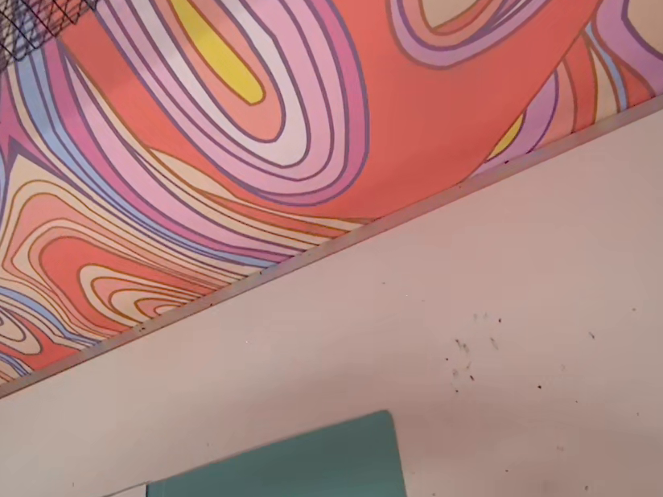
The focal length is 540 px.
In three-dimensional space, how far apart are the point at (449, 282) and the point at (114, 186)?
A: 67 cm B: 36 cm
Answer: B
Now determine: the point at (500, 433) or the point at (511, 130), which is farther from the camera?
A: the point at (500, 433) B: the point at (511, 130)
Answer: B
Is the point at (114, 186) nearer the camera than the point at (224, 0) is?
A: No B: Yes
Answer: A
